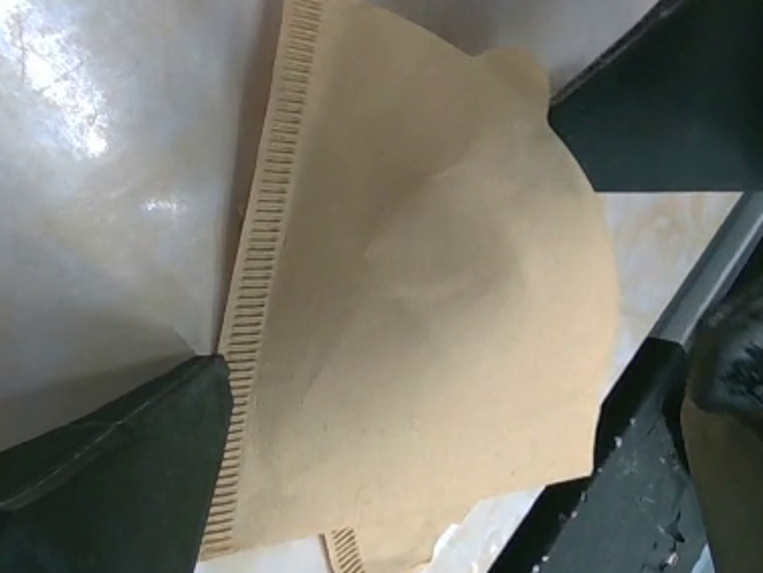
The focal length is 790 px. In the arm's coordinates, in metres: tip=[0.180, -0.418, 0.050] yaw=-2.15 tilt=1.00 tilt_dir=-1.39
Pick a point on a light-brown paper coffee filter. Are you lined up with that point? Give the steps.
Light-brown paper coffee filter: pixel (422, 319)
Going straight down, the gripper lands at: (346, 348)
Offset right in the picture ≈ 0.019 m
Offset up in the picture ≈ 0.003 m
Picture right, in the arm's axes = (cos(yaw), sin(yaw)) = (cos(-2.15), sin(-2.15)) = (-0.547, -0.837)
Picture up, in the arm's axes = (-sin(yaw), cos(yaw)) = (0.837, -0.547)
Move = offset right * picture right + offset up * picture up = 0.019 * (-0.547, -0.837) + 0.003 * (0.837, -0.547) = (-0.008, -0.018) m
Goal = tip + move = (0.180, -0.418) + (-0.008, -0.018) = (0.172, -0.436) m
Distance to move = sqrt((-0.008)^2 + (-0.018)^2) = 0.01970 m
Lined up (within 0.02 m)? 0.01970 < 0.02, so yes
